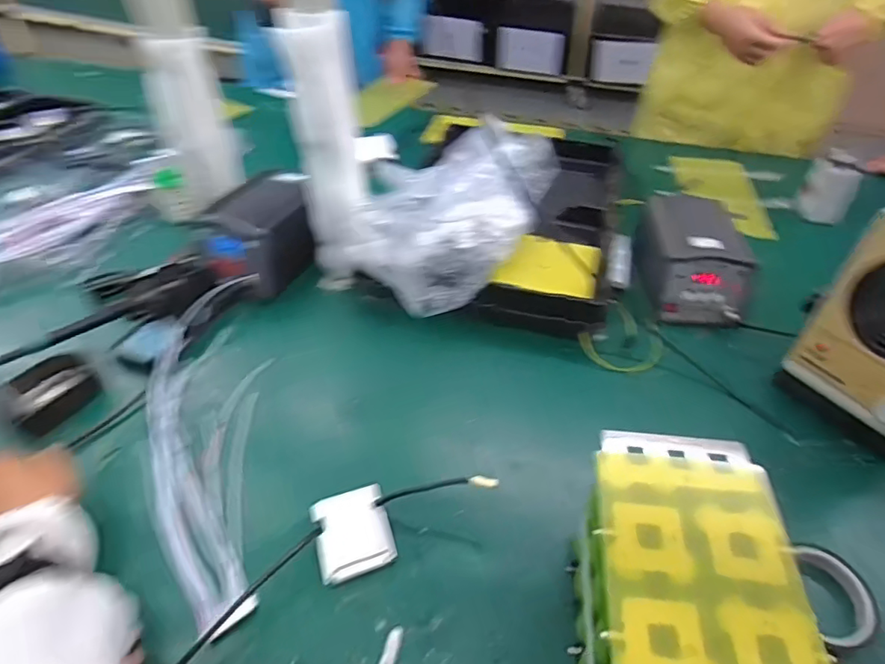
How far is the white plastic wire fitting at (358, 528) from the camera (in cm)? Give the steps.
Endpoints: (339, 494), (362, 575)
Physical size ≈ 8.1 cm
Size in pixels = √((362 − 339)² + (575 − 494)²) = 84 px
Focal length ≈ 550 px
Distance = focal length × physical size / size in pixels = 550 × 8.1 / 84 = 53.0 cm
